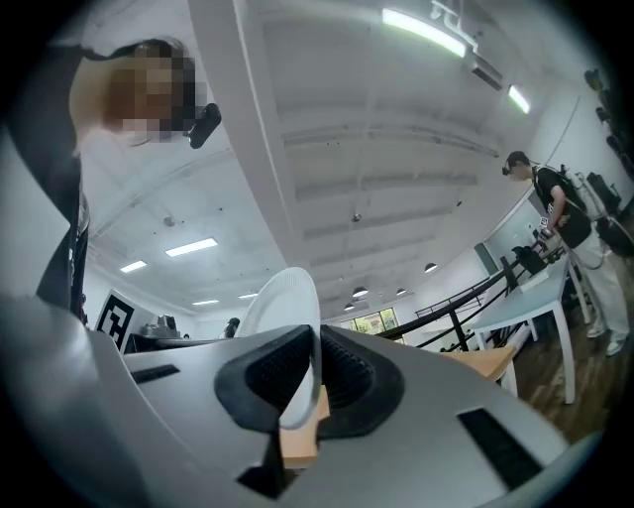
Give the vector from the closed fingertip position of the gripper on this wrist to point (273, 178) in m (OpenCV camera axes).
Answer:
(-0.312, -0.641, 0.979)

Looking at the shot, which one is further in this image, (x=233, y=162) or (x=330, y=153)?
(x=330, y=153)

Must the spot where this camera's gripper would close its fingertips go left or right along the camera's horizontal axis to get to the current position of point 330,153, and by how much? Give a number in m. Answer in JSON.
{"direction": "right", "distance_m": 0.291}

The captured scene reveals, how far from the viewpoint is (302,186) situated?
9.587 ft

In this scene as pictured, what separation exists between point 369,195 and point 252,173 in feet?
9.90

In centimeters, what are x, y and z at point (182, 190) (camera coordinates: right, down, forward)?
(-258.7, -121.5, 225.3)

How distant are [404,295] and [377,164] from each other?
756.8cm

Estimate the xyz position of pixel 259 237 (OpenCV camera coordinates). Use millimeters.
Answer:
(-1527, -420, 3971)

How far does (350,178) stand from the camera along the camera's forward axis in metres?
2.94

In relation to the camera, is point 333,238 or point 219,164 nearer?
point 219,164

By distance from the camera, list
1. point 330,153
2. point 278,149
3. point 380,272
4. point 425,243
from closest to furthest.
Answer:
point 278,149, point 330,153, point 425,243, point 380,272

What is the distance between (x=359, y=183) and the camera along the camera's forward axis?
2933 millimetres

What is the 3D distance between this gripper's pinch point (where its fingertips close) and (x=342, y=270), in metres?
6.22

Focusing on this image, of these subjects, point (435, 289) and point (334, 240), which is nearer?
point (334, 240)

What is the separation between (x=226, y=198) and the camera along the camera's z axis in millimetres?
2754

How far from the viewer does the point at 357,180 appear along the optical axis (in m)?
3.00

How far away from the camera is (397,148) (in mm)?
2385

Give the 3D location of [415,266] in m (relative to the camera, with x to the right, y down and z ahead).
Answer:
(5.194, 0.696, 6.838)

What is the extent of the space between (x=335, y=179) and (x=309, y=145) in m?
1.04

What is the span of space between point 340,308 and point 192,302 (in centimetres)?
740.2

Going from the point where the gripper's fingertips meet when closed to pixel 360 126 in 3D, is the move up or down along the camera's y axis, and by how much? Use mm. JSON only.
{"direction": "up", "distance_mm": 1979}

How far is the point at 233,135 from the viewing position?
73.7 cm

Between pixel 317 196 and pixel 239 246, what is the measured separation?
8.762 feet

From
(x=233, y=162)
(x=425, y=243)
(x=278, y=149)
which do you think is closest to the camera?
(x=278, y=149)

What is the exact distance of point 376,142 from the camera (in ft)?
6.80

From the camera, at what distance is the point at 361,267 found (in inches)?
247.51

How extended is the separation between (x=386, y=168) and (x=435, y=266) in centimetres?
424.2
